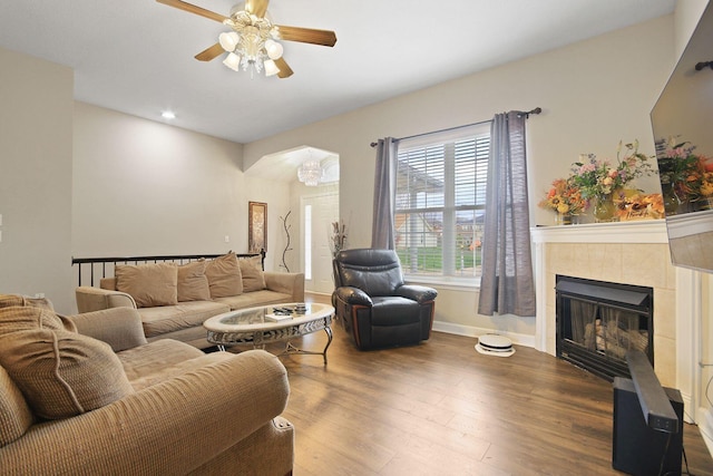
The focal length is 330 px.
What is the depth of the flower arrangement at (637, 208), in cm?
243.9
